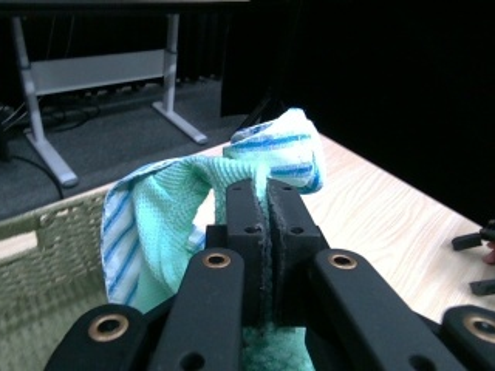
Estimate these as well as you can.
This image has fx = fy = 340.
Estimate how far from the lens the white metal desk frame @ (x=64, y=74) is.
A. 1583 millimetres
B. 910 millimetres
A

